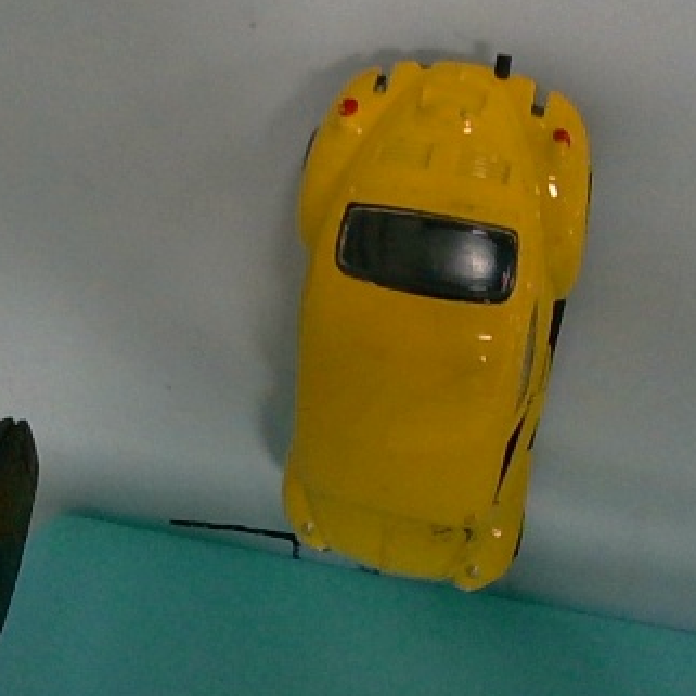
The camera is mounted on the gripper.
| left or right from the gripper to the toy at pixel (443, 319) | Right. |
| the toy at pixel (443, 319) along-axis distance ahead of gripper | 2.9 centimeters. |
